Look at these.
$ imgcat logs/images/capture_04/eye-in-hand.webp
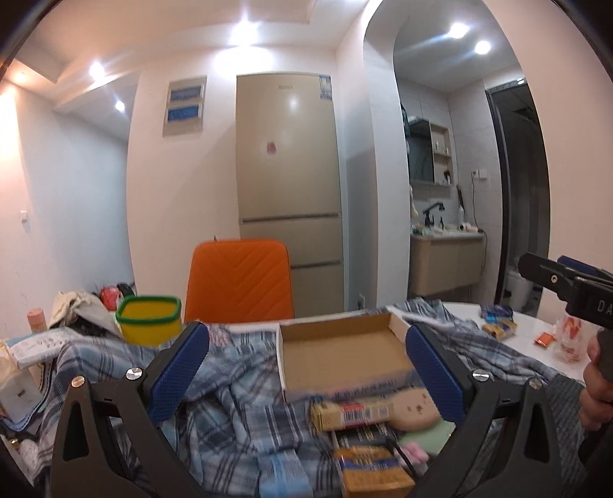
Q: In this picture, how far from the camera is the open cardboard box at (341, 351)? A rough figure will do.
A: roughly 40 centimeters
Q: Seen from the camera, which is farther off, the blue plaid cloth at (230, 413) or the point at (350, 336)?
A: the point at (350, 336)
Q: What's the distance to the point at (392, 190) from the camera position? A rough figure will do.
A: roughly 130 centimeters
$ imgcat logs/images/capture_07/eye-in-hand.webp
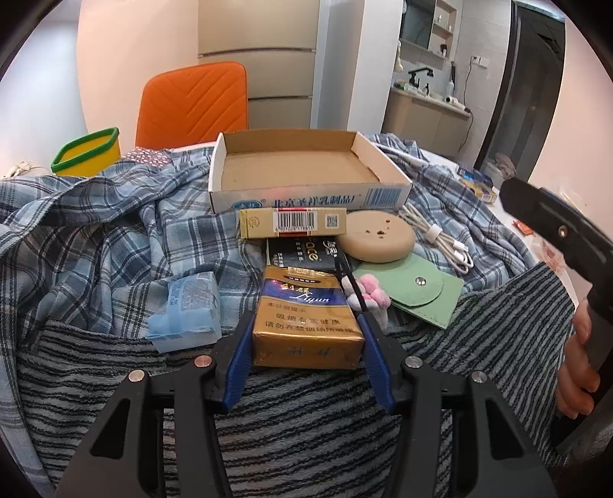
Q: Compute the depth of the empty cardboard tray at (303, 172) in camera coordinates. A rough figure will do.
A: roughly 33 centimeters
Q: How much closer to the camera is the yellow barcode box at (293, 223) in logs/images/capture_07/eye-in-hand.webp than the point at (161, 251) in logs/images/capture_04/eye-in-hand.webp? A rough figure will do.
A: 130 centimeters
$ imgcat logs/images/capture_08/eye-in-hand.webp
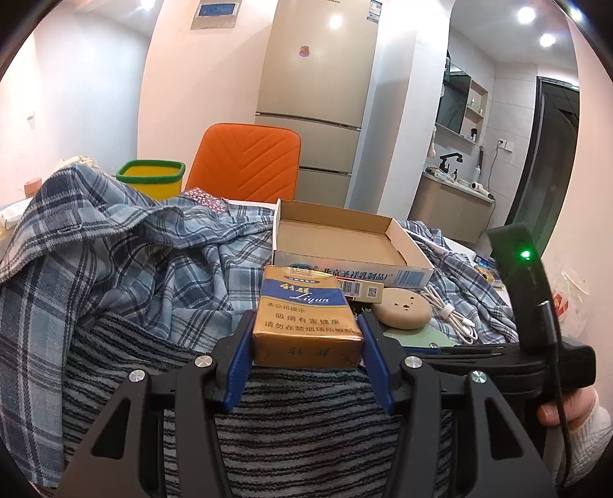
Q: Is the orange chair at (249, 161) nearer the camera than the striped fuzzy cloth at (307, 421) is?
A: no
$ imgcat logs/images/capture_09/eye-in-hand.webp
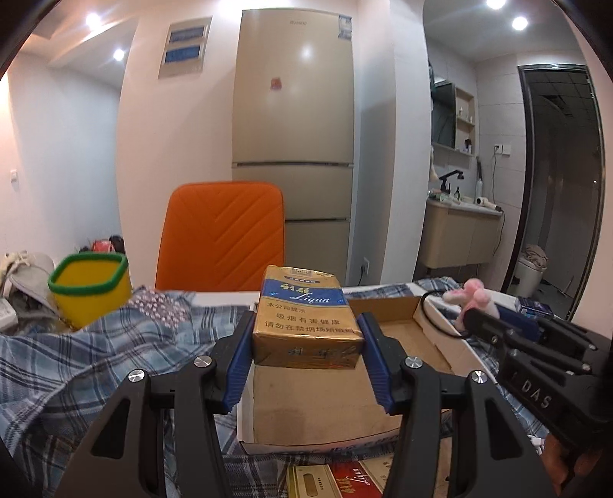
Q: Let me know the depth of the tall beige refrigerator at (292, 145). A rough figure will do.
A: roughly 89 centimeters
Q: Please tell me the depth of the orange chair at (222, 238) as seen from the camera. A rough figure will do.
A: roughly 56 centimeters
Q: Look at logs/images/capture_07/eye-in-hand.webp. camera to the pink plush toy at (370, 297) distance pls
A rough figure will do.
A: roughly 16 centimeters
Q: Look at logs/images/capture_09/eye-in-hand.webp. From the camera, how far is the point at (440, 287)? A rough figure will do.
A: roughly 40 centimeters
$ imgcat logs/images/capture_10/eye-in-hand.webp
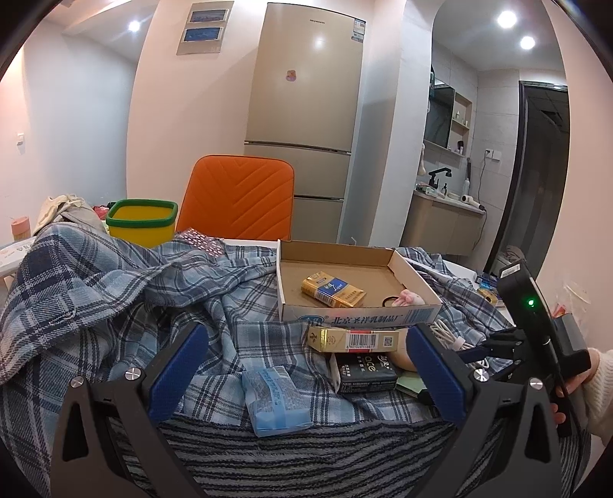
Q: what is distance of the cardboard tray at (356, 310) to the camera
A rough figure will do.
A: roughly 28 centimeters
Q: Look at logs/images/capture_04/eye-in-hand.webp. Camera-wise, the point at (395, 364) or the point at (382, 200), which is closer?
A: the point at (395, 364)
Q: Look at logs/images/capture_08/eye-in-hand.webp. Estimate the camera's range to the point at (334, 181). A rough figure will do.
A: roughly 116 centimeters
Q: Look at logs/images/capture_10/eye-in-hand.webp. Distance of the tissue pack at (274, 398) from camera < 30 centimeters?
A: yes
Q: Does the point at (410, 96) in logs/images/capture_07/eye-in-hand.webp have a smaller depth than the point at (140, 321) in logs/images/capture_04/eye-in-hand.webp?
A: no
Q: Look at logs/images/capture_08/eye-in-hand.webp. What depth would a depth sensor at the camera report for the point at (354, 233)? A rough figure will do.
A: roughly 46 centimeters
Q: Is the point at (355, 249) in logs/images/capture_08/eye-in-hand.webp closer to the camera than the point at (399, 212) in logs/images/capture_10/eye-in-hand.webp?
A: yes
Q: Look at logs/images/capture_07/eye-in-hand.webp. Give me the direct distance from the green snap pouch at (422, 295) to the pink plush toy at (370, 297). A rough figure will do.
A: roughly 5 centimeters
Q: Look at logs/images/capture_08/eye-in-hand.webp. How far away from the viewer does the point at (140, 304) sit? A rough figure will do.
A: roughly 18 centimeters
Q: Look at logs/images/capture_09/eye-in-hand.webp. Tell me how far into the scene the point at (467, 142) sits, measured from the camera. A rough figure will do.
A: roughly 149 centimeters
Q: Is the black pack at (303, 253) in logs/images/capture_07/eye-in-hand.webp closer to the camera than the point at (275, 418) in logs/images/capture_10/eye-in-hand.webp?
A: no
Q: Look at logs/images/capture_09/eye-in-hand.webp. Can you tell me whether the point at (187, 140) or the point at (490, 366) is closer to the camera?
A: the point at (490, 366)
